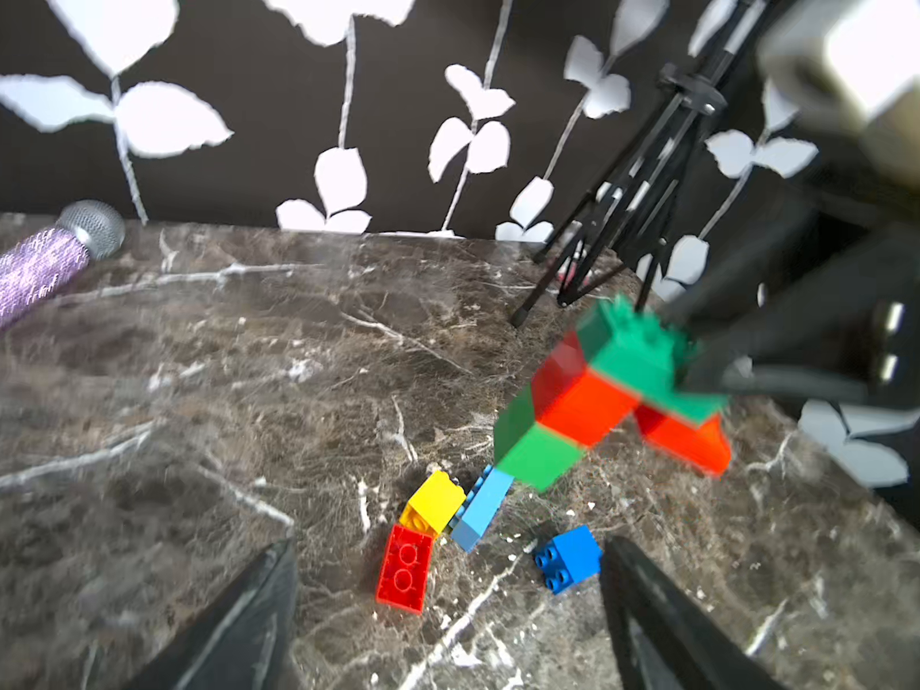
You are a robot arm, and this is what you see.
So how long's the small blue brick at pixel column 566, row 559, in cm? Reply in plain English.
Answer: Probably 4.9cm.
